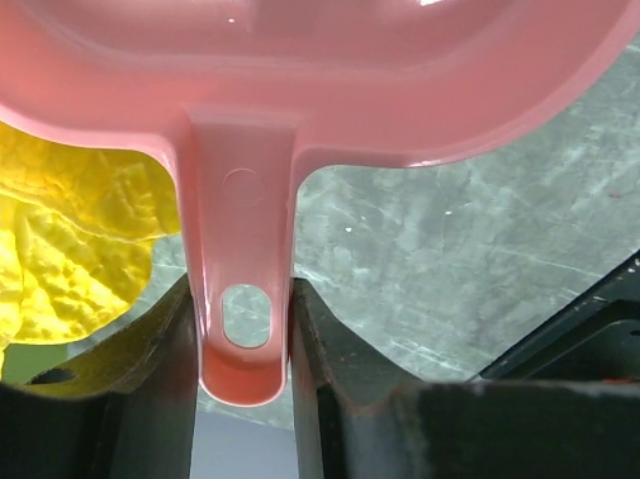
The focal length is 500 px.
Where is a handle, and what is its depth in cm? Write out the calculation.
Pixel: (237, 188)
Opposite edges: (186, 259), (292, 259)
Size in pixels = 292 - 186 = 106 px
Physical size: about 2.5 cm
Distance from the camera = focal length * physical size / size in pixels = 500 * 2.5 / 106 = 11.8 cm
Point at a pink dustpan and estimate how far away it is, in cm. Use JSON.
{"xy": [256, 52], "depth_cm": 11.8}
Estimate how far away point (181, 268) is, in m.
0.282
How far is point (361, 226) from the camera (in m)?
0.225
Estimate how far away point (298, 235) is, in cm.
23.9
